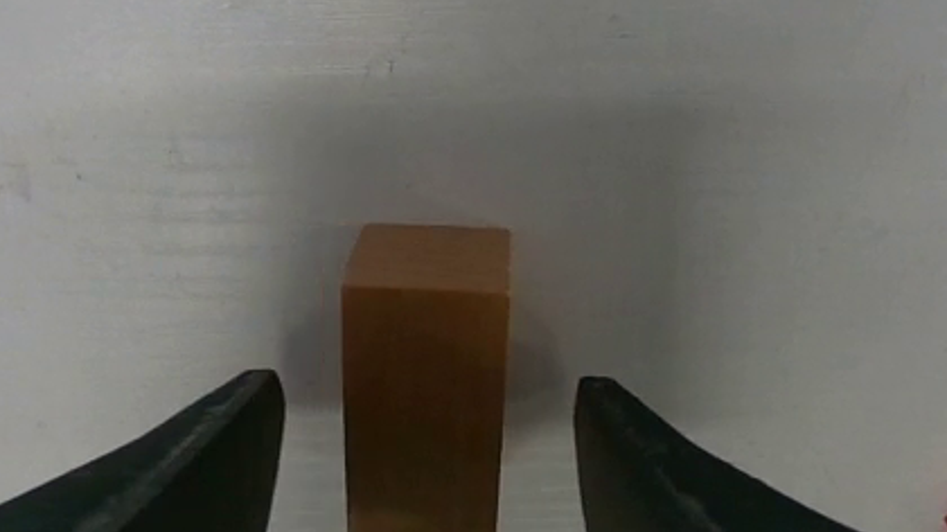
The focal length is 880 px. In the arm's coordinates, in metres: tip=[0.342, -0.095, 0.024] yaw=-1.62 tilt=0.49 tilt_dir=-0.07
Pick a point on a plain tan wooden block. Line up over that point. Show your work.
Plain tan wooden block: pixel (427, 289)
Where the gripper would land: (427, 393)
Gap right in the image ≈ 0.001 m
Gap up in the image ≈ 0.026 m
Image right, in the arm's axes = (cos(yaw), sin(yaw)) = (cos(-1.62), sin(-1.62)) = (-0.049, -0.999)
Image up, in the arm's axes = (-sin(yaw), cos(yaw)) = (0.999, -0.049)
Move = gap right × image right + gap up × image up = 0.001 × (-0.049, -0.999) + 0.026 × (0.999, -0.049) = (0.026, -0.002) m
Goal = tip + move = (0.342, -0.095) + (0.026, -0.002) = (0.368, -0.097) m
Distance to move = √(0.026² + (-0.002)²) = 0.026 m
Already lined up (within 0.02 m)? 0.026 ≥ 0.02, so no
